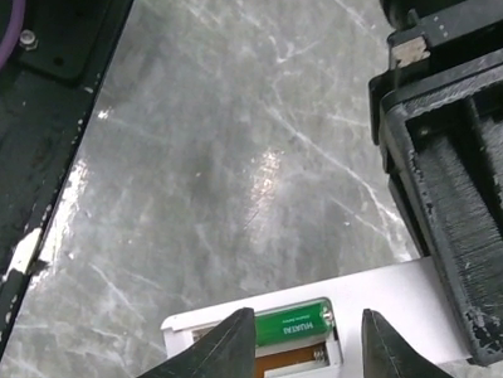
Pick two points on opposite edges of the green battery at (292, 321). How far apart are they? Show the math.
Real size ≈ 1.1 cm
Edges: (290, 307), (296, 339)
Size in pixels = sqrt((296 - 290)^2 + (339 - 307)^2) = 33 px
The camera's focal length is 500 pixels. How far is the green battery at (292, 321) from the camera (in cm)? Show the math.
Depth = focal length * real size / size in pixels = 500 * 1.1 / 33 = 16.7 cm
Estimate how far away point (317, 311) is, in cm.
16.5
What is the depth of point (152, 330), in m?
0.334
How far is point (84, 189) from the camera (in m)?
0.333
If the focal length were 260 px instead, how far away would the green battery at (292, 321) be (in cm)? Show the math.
Depth = focal length * real size / size in pixels = 260 * 1.1 / 33 = 8.7 cm
